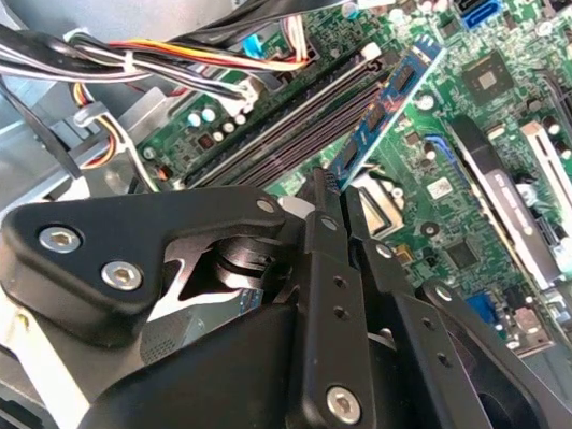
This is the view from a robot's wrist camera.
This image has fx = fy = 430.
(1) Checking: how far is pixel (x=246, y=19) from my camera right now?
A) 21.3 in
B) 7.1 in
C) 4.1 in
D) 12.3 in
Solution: B
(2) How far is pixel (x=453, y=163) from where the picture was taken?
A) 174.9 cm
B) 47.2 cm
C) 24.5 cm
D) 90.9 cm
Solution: C
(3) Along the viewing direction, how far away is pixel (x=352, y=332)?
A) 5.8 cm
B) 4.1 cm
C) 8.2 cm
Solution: C
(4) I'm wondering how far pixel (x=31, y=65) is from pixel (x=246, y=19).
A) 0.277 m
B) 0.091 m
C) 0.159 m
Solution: B
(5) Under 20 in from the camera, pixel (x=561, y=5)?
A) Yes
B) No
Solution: A
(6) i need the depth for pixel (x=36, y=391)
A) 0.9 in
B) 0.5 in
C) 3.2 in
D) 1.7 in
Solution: C
